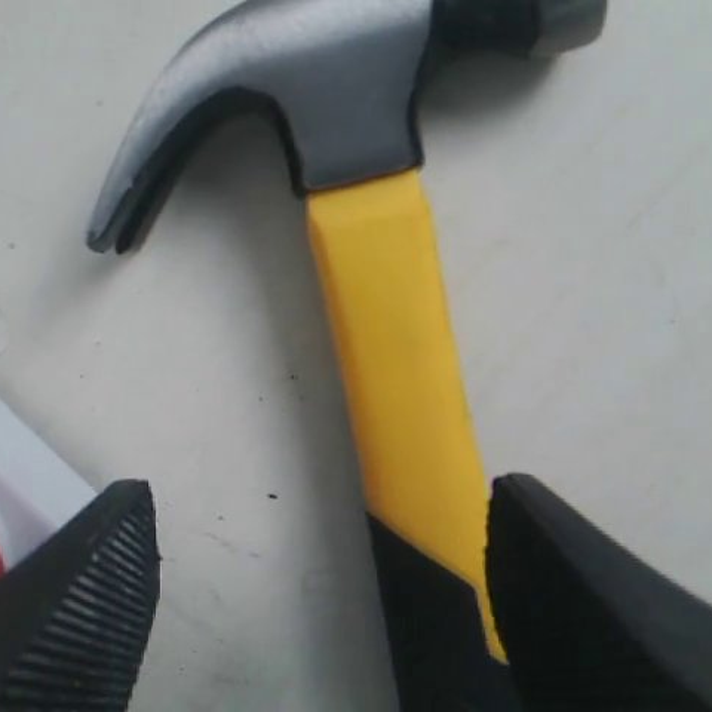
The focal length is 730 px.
left or right from the jaws to the yellow-and-black handle at (378, 343) = right
the yellow-and-black handle at (378, 343) forward offset from the fingertips along the approach axis = 1.3 inches
wrist cam up-down from the gripper axis to the yellow-and-black handle at (378, 343) = up: 0.8 inches
